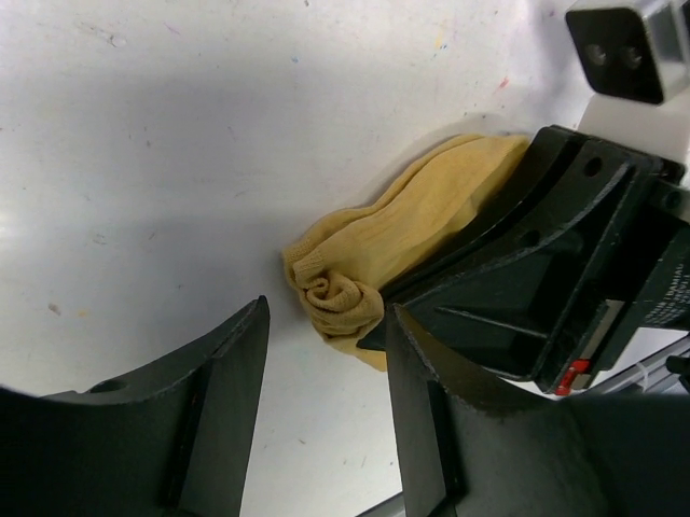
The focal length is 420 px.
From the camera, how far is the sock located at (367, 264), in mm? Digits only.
169
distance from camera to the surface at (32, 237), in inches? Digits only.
4.5
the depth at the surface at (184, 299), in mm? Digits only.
145
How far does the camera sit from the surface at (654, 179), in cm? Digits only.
14.7
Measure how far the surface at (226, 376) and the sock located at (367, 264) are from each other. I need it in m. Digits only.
0.085
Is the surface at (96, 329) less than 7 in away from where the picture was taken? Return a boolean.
True
